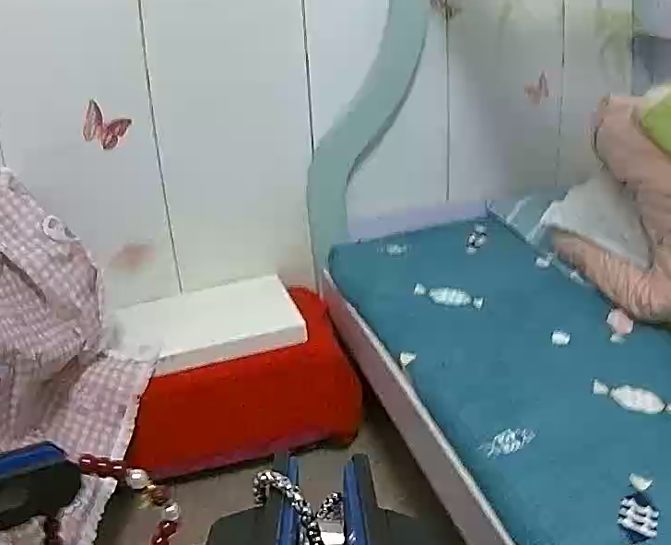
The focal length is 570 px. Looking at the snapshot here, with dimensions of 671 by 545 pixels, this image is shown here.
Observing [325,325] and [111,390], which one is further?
[325,325]

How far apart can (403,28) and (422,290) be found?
694 millimetres

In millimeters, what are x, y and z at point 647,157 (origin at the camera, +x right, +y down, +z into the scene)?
(703, -275, 1134)

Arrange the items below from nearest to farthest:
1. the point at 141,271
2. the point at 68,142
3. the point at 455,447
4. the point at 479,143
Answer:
the point at 455,447, the point at 68,142, the point at 141,271, the point at 479,143

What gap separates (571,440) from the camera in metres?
0.87

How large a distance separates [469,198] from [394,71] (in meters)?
0.46

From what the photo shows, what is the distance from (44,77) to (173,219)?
1.676ft

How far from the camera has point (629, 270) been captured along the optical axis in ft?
3.88

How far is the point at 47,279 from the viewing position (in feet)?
3.50

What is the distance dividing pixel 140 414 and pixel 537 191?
1.34 metres

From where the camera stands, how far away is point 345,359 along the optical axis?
1.36 m

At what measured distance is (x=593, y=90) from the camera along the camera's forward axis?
1649mm

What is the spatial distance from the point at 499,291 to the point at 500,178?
1.637ft

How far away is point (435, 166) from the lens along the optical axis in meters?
1.60

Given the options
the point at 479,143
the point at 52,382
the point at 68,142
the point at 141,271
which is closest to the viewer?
the point at 52,382

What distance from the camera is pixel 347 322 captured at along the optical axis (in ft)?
4.65

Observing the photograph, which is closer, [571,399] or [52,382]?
[571,399]

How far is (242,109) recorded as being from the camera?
1391 mm

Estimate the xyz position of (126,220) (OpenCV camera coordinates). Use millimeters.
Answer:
(-540, -142, 1411)

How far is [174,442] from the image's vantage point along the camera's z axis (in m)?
1.28

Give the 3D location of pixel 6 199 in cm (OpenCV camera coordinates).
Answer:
(-69.8, -17.1, 106.8)

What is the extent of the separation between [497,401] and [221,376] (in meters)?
0.62

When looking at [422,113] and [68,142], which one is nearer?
[68,142]
